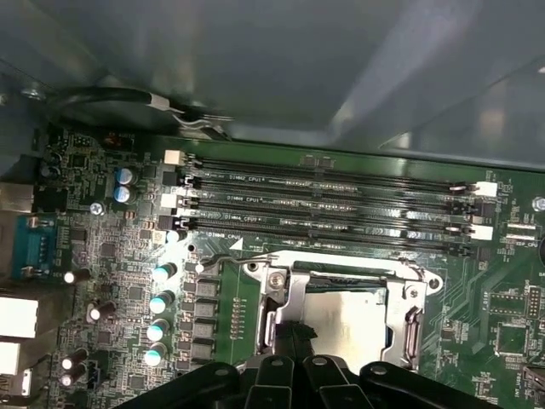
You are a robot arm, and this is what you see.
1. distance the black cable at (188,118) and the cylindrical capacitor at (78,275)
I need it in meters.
Roughly 0.094 metres.
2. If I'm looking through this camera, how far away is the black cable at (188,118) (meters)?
Roughly 0.148 metres.
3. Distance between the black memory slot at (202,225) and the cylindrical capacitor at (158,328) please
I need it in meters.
Roughly 0.055 metres.
